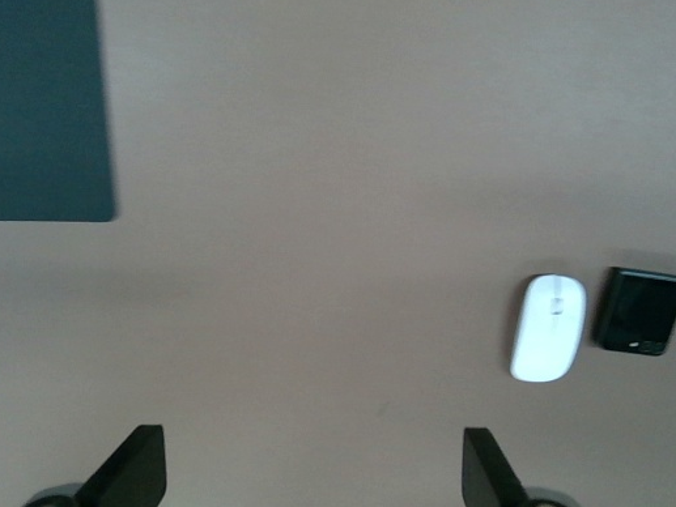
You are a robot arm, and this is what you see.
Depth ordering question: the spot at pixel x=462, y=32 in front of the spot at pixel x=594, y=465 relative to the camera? yes
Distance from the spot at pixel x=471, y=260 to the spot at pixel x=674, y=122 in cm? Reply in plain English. Looks like 22.1cm.
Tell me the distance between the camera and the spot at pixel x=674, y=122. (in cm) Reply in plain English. About 45.7cm.
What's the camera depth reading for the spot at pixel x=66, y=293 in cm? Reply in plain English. About 48.2cm.
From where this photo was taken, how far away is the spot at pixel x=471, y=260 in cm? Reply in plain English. Maybe 48.4cm.
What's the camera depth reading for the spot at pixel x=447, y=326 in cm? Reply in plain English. Around 49.9cm.
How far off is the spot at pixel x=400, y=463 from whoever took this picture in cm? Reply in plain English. 53.7cm or so.
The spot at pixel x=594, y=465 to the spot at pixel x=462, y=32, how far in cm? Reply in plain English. Just about 47.2cm.
